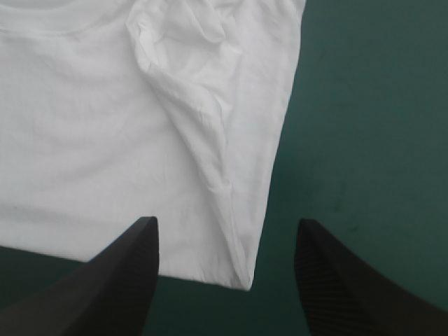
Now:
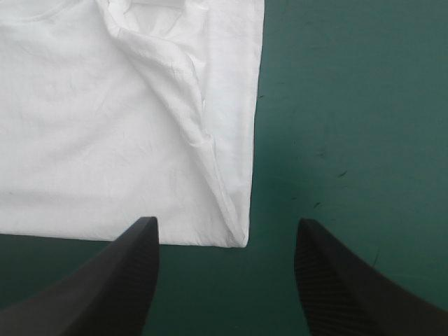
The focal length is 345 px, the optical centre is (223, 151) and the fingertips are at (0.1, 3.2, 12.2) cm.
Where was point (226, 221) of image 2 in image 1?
[234, 265]
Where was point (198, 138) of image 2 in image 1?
[217, 184]
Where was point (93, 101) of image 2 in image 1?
[111, 126]
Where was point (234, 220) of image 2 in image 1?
[242, 264]
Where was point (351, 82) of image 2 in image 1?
[374, 140]
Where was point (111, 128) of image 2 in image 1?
[127, 155]
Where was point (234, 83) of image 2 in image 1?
[257, 127]
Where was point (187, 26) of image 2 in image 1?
[219, 68]
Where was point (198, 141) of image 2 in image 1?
[217, 186]
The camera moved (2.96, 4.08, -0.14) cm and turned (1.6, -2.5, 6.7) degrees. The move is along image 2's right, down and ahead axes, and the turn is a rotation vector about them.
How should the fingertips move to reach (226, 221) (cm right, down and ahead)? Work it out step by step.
Same point in image 1: (234, 265)
Lens distortion: small
Without the rotation = (234, 265) rotated by (-1.6, 2.5, -6.7) degrees = (263, 273)
Disparity in y = 273 − 221 = 52 px
Pixels from centre = 273 − 151 = 122 px
Depth = (focal length × move down − pixels from centre × move ahead) ÷ disparity = (345 × 4.08 − 122 × (-0.14)) ÷ 52 = (1407.6 − (-17.08)) ÷ 52 = 1424.68 ÷ 52 = 27.4 cm
Right of the camera = (x − centre x) × depth ÷ focal length = (226 − 223) × 27.4 ÷ 345 = 0.2 cm
Down from the camera = (y − centre y) × depth ÷ focal length = (221 − 151) × 27.4 ÷ 345 = 5.6 cm
From the fingertips = (right, down, depth) − fingertips = (0.2, 5.6, 27.4) − (0.1, 3.2, 12.2) = (0.1, 2.4, 15.2) cm
Between the fingers? no
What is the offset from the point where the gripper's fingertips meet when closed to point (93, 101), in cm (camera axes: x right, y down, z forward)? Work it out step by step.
Same point in image 1: (111, 126)
Lens distortion: small
Without the rotation = (111, 126) rotated by (-1.6, 2.5, -6.7) degrees = (126, 148)
Disparity in y = 148 − 101 = 47 px
Pixels from centre = 148 − 151 = -3 px
Depth = (focal length × move down − pixels from centre × move ahead) ÷ disparity = (345 × 4.08 − (-3) × (-0.14)) ÷ 47 = (1407.6 − 0.42) ÷ 47 = 1407.18 ÷ 47 = 29.9 cm
Right of the camera = (x − centre x) × depth ÷ focal length = (93 − 223) × 29.9 ÷ 345 = -11.3 cm
Down from the camera = (y − centre y) × depth ÷ focal length = (101 − 151) × 29.9 ÷ 345 = -4.3 cm
From the fingertips = (right, down, depth) − fingertips = (-11.3, -4.3, 29.9) − (0.1, 3.2, 12.2) = (-11.4, -7.5, 17.7) cm
Between the fingers? no
